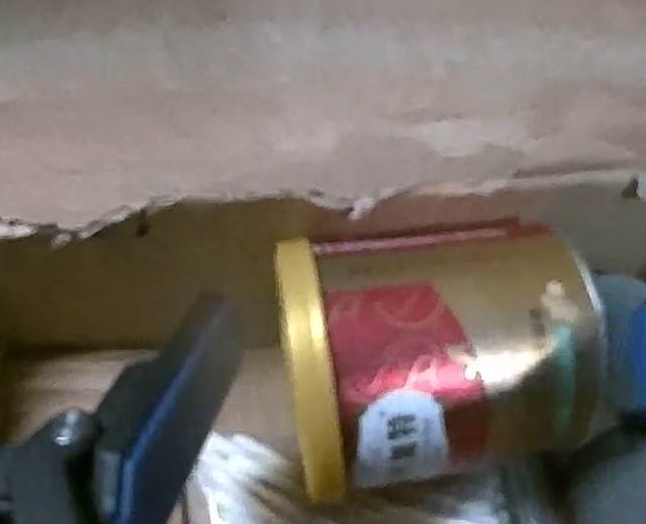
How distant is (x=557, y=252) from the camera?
0.119 m

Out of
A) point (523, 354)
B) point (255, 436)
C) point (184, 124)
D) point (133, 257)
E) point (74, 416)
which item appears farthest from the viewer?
point (184, 124)

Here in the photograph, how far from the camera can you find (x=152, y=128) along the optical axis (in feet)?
0.744

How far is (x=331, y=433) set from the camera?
0.106 metres

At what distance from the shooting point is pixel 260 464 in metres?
0.140

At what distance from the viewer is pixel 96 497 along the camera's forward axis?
75mm

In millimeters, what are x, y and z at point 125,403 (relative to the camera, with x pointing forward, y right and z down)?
(89, -30, 22)

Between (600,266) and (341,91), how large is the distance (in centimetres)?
13.1

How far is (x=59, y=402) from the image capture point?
166 mm

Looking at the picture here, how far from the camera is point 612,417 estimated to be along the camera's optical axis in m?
0.140

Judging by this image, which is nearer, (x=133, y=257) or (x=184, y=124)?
(x=133, y=257)

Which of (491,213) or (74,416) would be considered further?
(491,213)

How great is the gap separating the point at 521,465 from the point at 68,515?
11.7 cm

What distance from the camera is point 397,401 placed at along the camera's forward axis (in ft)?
0.351

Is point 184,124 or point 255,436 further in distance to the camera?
point 184,124

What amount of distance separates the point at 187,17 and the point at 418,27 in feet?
0.360

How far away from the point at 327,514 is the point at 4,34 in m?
0.250

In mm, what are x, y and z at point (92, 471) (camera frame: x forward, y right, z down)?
(79, -33, 30)

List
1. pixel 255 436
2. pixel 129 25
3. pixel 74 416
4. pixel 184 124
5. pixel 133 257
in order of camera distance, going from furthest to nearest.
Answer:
1. pixel 129 25
2. pixel 184 124
3. pixel 255 436
4. pixel 133 257
5. pixel 74 416

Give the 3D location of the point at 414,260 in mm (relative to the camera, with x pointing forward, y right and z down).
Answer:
(118, 18, 0)

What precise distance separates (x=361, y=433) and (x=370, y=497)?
0.121 feet

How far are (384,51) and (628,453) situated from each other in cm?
19.6

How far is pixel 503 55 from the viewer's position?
0.860 feet
